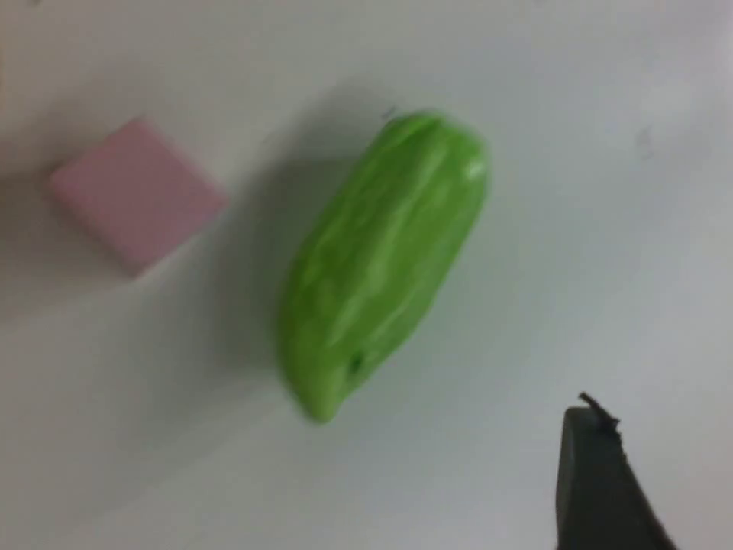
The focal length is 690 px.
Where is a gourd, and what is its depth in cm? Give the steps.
Position in the image: (381, 255)
Opposite edges: (291, 393), (461, 125)
Span in pixels = sqrt((461 - 291)^2 + (393 - 125)^2) = 317 px
True span ≈ 11.1 cm
Depth = focal length * true span / span in pixels = 690 * 11.1 / 317 = 24.2 cm
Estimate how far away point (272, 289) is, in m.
0.255
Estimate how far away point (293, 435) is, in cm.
24.7
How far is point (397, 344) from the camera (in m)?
0.233
